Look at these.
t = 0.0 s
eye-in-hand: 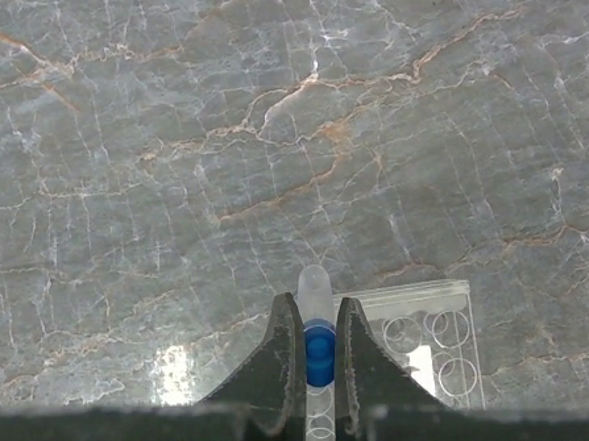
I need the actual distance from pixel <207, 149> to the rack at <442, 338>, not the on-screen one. 13.9 centimetres
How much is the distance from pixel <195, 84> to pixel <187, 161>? 3.7 centimetres
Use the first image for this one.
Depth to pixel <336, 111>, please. 24.2 centimetres
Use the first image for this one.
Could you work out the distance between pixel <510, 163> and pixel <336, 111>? 8.5 centimetres
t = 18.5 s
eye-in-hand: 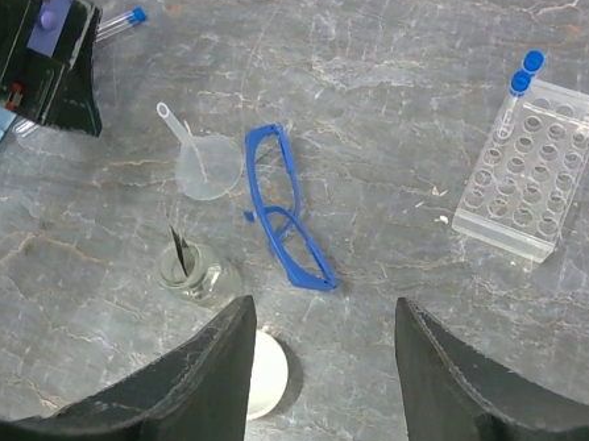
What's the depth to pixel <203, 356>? 10.0 centimetres
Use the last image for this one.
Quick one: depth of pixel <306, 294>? 41.7 centimetres
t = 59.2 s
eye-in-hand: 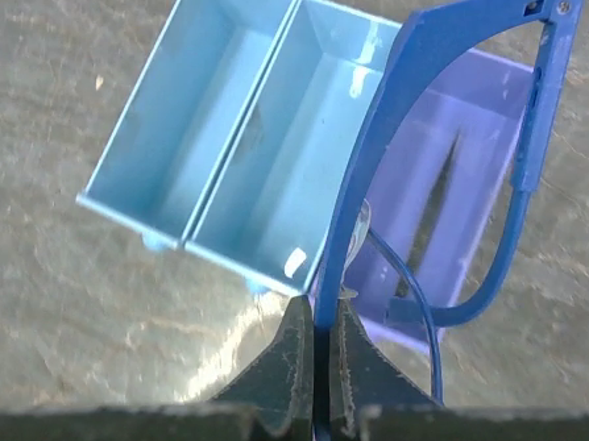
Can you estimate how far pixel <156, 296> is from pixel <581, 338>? 29.1 centimetres
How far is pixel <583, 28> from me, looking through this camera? 34.4 centimetres
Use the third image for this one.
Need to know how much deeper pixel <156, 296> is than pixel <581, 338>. 6.4 centimetres
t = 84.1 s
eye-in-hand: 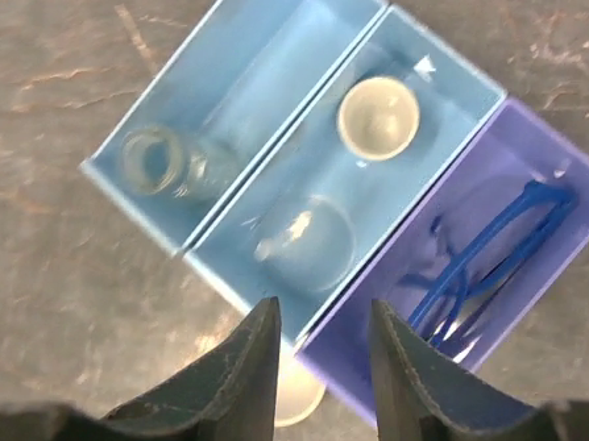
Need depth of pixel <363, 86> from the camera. 28.8 centimetres
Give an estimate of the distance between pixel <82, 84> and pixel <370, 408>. 28.9 centimetres
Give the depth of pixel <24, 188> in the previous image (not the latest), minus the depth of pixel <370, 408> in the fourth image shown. 15.8 centimetres
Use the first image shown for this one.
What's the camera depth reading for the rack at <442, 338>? 22.8 centimetres
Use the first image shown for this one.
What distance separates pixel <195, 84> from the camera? 24.8 centimetres
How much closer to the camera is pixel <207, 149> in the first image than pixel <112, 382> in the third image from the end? 18.1 centimetres
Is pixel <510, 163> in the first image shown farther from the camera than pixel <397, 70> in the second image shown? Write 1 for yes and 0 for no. 0
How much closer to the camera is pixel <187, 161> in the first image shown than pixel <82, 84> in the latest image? 12.6 centimetres
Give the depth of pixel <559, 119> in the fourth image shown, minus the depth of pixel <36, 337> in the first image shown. 6.6 centimetres
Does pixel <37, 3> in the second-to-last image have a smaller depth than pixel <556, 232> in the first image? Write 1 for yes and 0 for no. 0
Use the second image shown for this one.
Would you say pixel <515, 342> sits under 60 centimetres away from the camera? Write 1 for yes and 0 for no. 1
